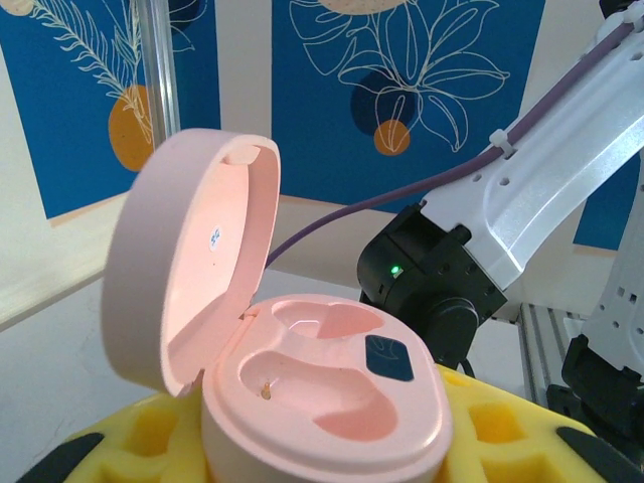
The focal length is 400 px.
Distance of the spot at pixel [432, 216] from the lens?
0.245 m or so.

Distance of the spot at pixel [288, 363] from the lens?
0.067 m or so.

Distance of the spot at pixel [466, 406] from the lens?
0.067 m or so.

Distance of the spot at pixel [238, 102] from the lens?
0.752 m or so.

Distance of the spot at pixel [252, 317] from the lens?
0.081 m or so.

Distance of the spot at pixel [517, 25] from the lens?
0.558 m or so.

